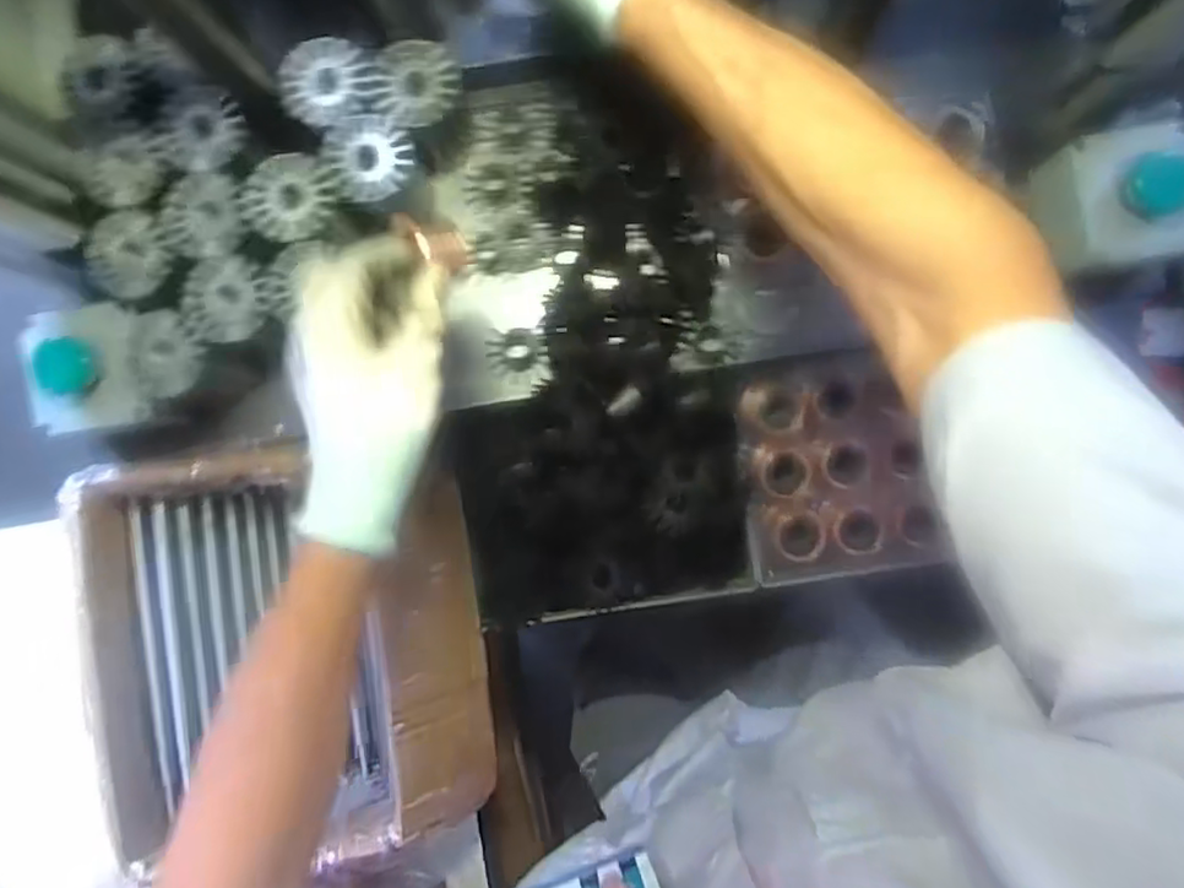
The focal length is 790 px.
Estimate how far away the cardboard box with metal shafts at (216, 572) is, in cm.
60.0
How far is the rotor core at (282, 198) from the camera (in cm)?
48.9
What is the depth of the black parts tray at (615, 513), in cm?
57.2
